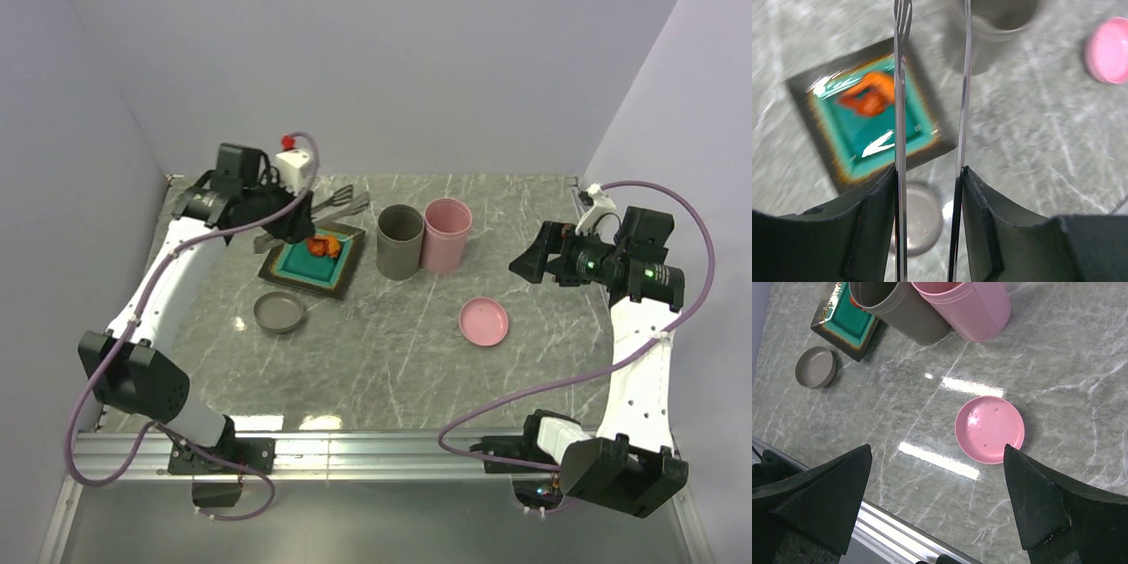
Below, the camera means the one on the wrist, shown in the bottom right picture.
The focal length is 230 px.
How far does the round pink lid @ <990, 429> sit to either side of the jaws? right: 8.1 centimetres
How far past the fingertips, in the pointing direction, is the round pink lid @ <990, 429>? ~15.9 centimetres
